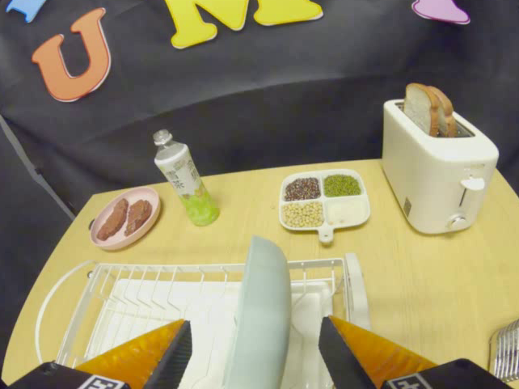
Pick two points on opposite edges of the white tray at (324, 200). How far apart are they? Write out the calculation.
Real size: about 17.4 cm
Opposite edges: (278, 211), (369, 202)
Size in the image = sqrt((369 - 278)^2 + (211 - 202)^2) = 91 px
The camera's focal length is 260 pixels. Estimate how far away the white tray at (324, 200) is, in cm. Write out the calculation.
Distance = focal length * real size / size in the image = 260 * 17.4 / 91 = 49.7 cm
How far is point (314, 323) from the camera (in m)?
0.311
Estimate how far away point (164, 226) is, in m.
0.539
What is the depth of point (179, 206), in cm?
58.3
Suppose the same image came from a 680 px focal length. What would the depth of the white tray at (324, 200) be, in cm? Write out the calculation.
Distance = focal length * real size / size in the image = 680 * 17.4 / 91 = 130.0 cm
